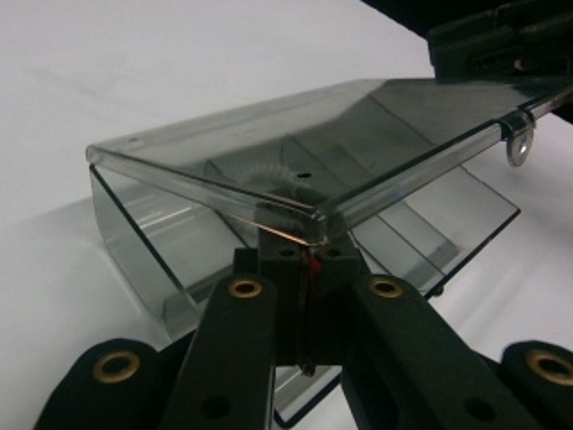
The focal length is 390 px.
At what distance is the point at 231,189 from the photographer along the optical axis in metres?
0.095

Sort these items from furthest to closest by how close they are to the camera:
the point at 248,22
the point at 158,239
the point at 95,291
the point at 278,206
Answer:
1. the point at 248,22
2. the point at 158,239
3. the point at 95,291
4. the point at 278,206

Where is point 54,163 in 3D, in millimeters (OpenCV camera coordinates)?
(-128, -28, 204)

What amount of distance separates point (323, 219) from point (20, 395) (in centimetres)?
13.0

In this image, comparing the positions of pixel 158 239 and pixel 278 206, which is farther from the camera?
pixel 158 239

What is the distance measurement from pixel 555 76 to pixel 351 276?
7.98 inches

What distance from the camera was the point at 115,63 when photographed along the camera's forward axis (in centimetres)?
28.7

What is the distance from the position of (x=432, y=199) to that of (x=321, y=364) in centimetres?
19.6

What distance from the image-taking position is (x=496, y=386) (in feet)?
0.172

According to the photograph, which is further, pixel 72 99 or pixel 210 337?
pixel 72 99

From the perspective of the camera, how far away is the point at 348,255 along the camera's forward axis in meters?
0.079

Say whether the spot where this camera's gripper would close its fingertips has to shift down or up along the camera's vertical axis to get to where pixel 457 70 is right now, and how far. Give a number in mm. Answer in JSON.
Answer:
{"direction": "up", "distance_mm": 90}

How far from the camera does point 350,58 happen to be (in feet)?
1.358

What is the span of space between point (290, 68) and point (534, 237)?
0.238 meters

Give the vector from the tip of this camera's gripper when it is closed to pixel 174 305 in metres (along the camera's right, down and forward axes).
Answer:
(-0.040, 0.024, 0.021)

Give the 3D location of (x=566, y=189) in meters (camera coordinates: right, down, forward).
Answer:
(0.237, -0.022, 0.348)

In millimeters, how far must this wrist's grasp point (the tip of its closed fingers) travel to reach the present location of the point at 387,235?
121

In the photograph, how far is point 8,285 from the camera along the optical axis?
154 mm

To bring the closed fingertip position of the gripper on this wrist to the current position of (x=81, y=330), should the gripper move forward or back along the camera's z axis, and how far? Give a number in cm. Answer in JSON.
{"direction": "forward", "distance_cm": 3.7}

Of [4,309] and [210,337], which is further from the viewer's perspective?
[4,309]

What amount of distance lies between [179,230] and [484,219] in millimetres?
172

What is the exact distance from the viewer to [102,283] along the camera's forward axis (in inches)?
6.56

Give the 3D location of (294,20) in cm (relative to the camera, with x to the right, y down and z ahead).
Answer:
(0.8, -22.2, 44.6)

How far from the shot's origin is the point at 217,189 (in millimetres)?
97

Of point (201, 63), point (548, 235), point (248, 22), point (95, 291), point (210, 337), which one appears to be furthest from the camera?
point (248, 22)

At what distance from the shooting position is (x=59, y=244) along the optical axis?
0.568 ft

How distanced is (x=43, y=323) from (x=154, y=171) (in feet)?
0.270
